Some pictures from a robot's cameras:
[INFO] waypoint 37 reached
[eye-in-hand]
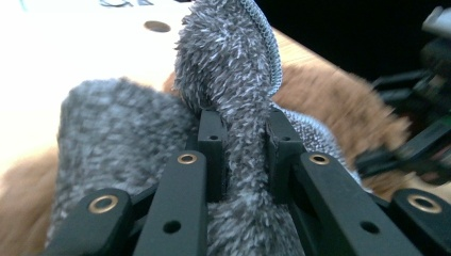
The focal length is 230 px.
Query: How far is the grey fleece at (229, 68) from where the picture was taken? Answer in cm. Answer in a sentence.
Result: Relative to the camera, the grey fleece at (229, 68) sits at a depth of 10.0 cm.
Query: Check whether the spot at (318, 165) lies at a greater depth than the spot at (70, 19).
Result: No
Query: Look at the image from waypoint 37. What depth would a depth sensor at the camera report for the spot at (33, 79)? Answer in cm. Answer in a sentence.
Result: Along the camera's viewing axis, the spot at (33, 79) is 26.2 cm out.
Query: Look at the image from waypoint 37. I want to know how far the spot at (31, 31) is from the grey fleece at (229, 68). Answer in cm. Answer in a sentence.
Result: A straight line from the spot at (31, 31) to the grey fleece at (229, 68) would be 37.2 cm long.
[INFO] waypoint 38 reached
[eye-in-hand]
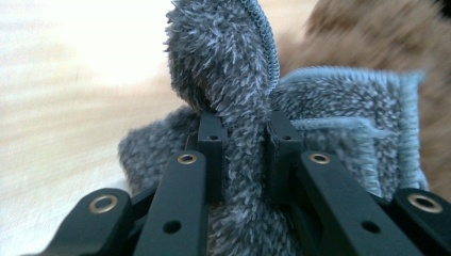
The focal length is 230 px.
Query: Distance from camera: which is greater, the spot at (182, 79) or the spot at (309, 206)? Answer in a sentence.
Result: Of the spot at (182, 79) and the spot at (309, 206), the more distant from the viewpoint is the spot at (182, 79).
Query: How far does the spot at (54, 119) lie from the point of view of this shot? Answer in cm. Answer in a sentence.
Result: The spot at (54, 119) has a depth from the camera of 16.6 cm.
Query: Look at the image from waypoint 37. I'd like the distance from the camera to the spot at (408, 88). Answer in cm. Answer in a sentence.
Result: The spot at (408, 88) lies at roughly 20.6 cm from the camera.
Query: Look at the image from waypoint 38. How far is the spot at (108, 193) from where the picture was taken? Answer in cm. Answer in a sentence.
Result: From where the picture was taken, the spot at (108, 193) is about 6.4 cm away.
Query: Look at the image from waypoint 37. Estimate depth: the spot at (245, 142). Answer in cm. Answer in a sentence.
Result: The spot at (245, 142) has a depth from the camera of 9.3 cm.
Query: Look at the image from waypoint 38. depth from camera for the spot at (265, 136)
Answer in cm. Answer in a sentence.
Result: The spot at (265, 136) sits 9.4 cm from the camera.
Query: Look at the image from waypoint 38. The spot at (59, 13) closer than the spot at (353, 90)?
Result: No
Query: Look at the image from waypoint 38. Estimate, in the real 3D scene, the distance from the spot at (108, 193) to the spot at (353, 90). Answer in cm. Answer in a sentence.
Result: The distance of the spot at (108, 193) from the spot at (353, 90) is about 11.5 cm.
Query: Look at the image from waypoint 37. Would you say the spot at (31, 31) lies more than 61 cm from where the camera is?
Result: No
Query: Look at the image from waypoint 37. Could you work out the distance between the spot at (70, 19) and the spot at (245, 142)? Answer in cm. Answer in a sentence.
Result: The straight-line distance between the spot at (70, 19) and the spot at (245, 142) is 41.5 cm.
